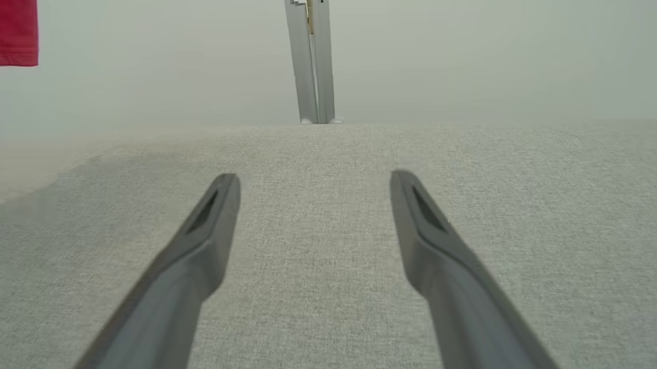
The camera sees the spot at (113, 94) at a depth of 79.5 centimetres.
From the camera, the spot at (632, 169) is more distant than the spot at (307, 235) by 5.6 centimetres.
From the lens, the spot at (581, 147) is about 37.6 centimetres away.
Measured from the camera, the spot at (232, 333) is 22.4 centimetres away.
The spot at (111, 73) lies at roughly 76.6 centimetres from the camera.
